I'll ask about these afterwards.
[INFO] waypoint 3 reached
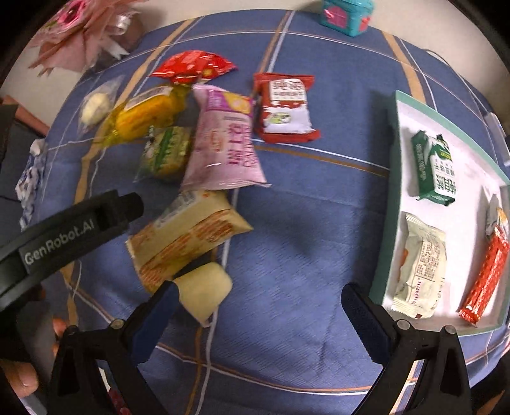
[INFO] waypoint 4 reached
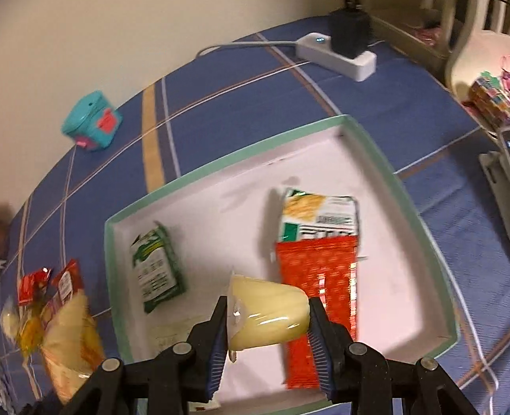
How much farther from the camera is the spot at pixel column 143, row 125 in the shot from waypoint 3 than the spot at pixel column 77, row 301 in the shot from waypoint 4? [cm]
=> 3 centimetres.
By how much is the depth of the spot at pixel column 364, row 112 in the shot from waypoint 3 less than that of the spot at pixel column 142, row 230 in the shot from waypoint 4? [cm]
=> 10 centimetres.
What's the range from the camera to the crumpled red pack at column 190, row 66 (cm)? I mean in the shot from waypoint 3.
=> About 14 centimetres.
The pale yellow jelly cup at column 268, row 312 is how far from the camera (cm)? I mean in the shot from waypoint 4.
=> About 9 centimetres.
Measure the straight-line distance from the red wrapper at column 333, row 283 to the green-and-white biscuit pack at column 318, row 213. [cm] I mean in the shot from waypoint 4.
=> About 5 centimetres.
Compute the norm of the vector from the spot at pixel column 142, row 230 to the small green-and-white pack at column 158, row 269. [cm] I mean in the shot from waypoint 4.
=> About 7 centimetres.
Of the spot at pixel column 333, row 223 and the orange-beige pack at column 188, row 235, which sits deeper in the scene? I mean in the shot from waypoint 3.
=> The spot at pixel column 333, row 223.
